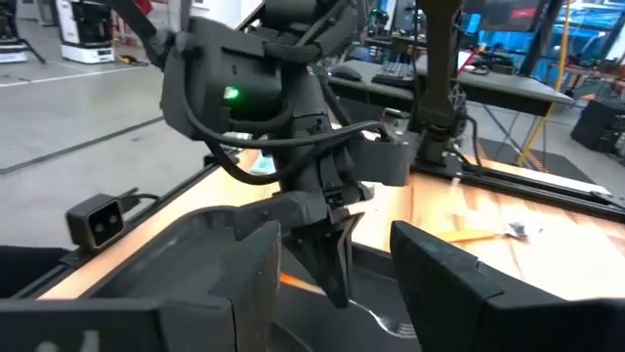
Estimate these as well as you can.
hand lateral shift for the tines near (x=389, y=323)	right 0.07 metres
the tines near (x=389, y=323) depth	0.31 metres
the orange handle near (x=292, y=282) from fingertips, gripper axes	left 0.03 metres, down 0.17 metres, forward 0.19 metres
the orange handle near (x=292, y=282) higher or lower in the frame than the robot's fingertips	lower
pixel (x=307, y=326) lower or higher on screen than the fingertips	lower
